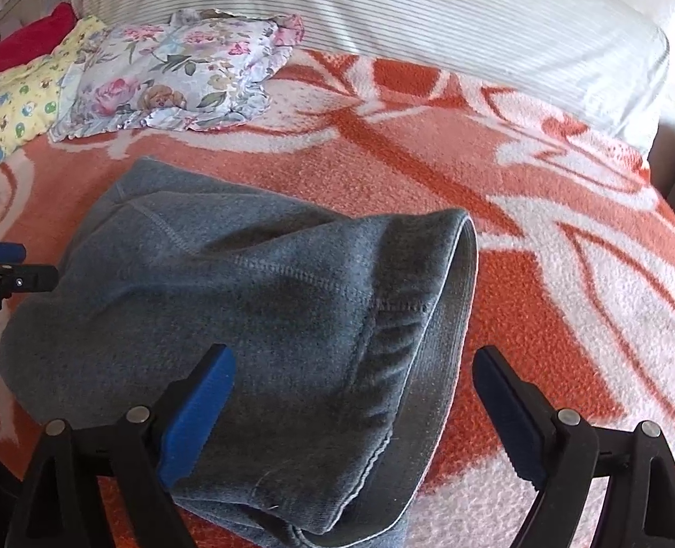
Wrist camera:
Estimate how far from the lens the floral pillow near [179, 70] is.
Answer: About 15.1 in
The spot at pixel [209, 116] farther than the spot at pixel [408, 318] by?
Answer: About 10.3 in
Quick one: depth of the spot at pixel [292, 522]?
Answer: About 3.1 in
What distance is the spot at pixel [606, 406] from the camera at?
Answer: About 6.3 in
What's the distance between the spot at pixel [292, 522] and the floral pillow near [179, 70]?
Answer: About 21.1 in
Depth reading at the elastic waistband near [441, 359]?
Answer: About 5.5 in
Please report the distance between the lens and the spot at pixel [339, 231].
Answer: About 6.4 in
How far off is the spot at pixel [230, 521] from whoever took this picture?
Answer: About 4.1 in
